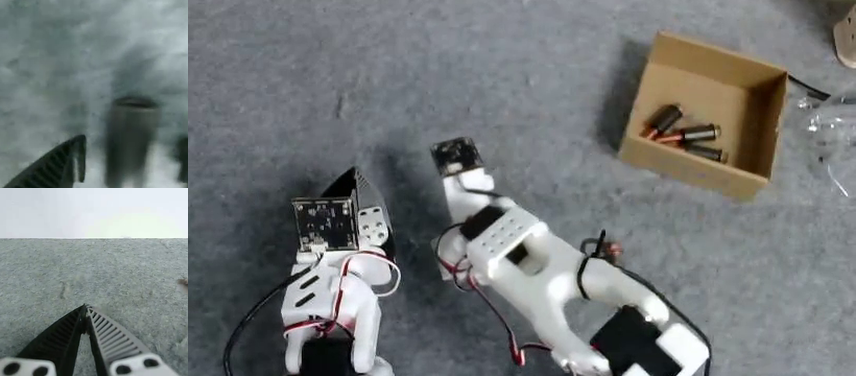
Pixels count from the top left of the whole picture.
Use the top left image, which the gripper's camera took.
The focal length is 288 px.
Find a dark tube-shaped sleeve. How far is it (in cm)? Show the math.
Location: (130, 142)
Opposite edges: (105, 141), (148, 148)
Apparent size = √((148 − 105)² + (148 − 141)²) = 44 px
Physical size ≈ 1.8 cm
Depth = focal length × physical size / apparent size = 288 × 1.8 / 44 = 11.8 cm
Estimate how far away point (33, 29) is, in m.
0.109
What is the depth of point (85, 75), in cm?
11.3
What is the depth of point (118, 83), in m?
0.113
